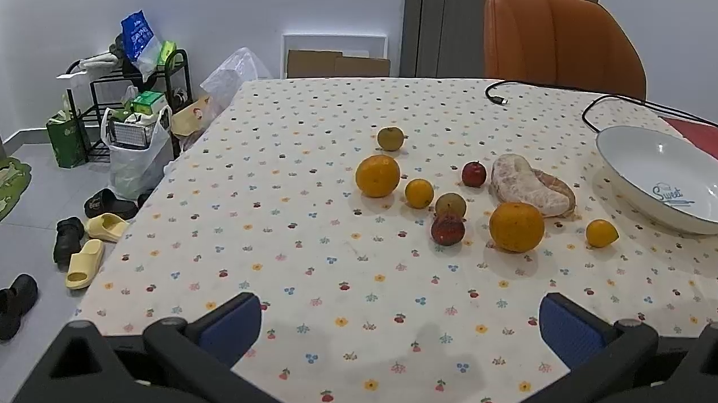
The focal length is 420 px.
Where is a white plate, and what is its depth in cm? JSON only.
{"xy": [670, 179], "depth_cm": 44.4}
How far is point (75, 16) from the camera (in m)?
1.521
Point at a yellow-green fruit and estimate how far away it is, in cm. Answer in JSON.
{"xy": [389, 138], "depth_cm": 44.8}
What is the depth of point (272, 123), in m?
0.499
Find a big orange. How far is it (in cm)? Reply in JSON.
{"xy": [377, 174], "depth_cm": 36.5}
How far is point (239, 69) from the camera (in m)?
1.590
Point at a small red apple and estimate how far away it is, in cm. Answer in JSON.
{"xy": [474, 172], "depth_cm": 40.0}
